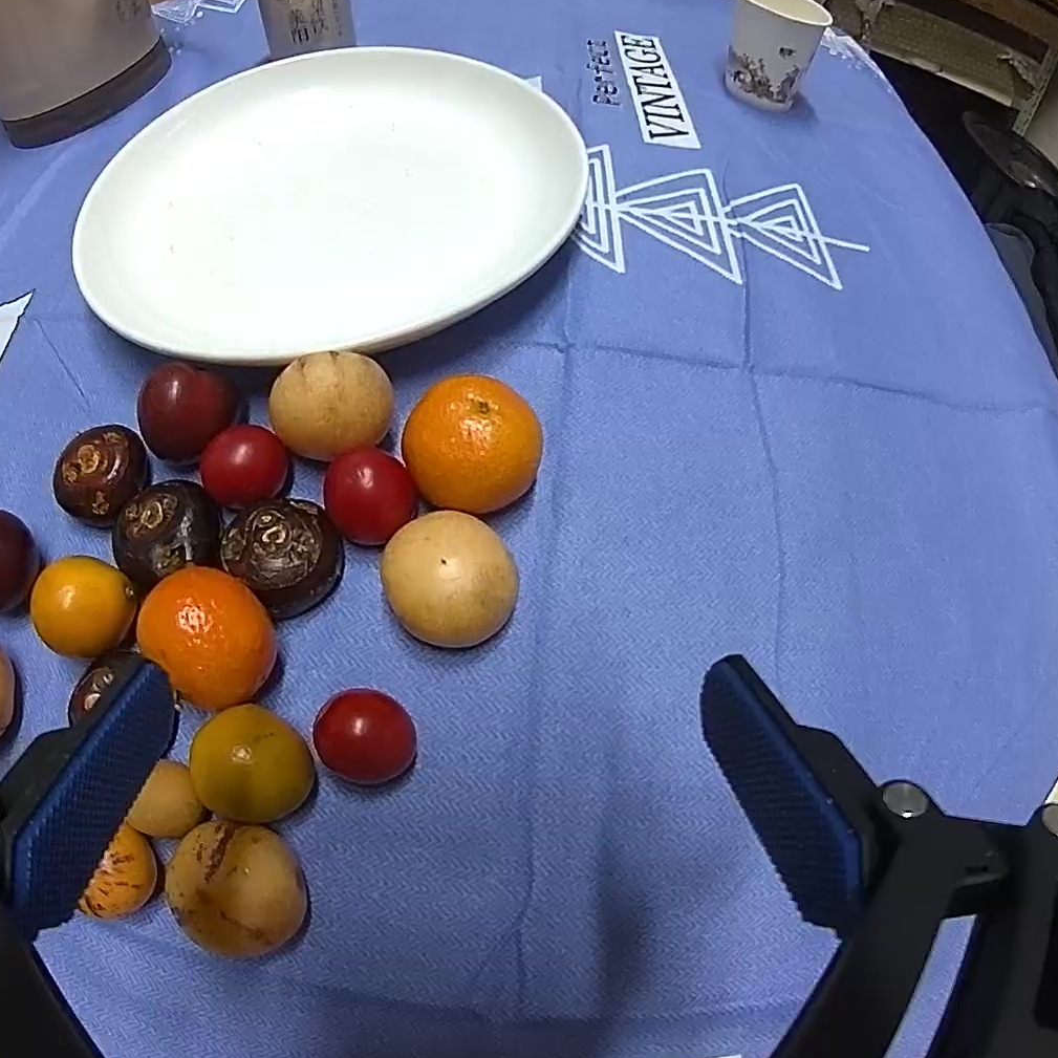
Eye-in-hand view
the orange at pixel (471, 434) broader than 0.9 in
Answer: yep
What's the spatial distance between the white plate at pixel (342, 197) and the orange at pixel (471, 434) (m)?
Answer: approx. 0.177 m
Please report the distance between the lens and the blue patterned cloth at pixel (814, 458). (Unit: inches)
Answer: approx. 9.1 in
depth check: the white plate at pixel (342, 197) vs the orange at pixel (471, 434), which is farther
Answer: the white plate
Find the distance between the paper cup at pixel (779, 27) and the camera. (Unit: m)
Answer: approx. 0.289 m
